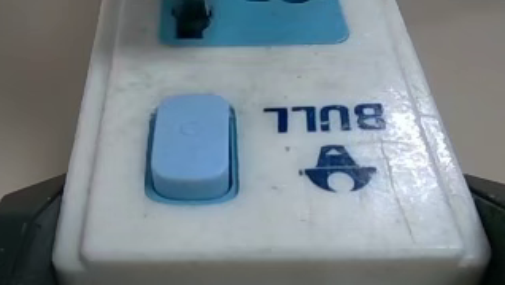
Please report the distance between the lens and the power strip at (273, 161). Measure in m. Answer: 0.088 meters
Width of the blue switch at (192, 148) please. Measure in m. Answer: 0.012 meters
